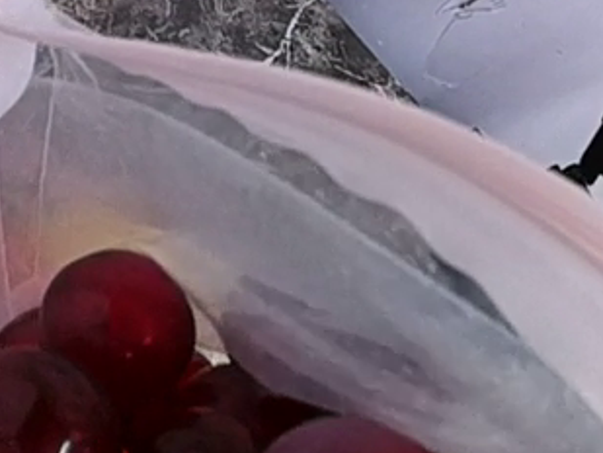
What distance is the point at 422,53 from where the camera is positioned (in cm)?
73.3

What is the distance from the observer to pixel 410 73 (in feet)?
2.46

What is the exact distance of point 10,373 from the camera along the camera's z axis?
0.242 feet

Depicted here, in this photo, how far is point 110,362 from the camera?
7.8cm

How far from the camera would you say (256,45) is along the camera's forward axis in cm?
53.9

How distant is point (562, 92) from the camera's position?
697mm

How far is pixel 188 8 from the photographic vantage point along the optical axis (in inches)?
19.73

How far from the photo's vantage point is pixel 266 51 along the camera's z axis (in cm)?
54.6

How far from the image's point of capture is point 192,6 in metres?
0.51

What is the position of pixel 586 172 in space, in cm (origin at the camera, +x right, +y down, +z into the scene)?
(6.1, -1.1, 13.4)
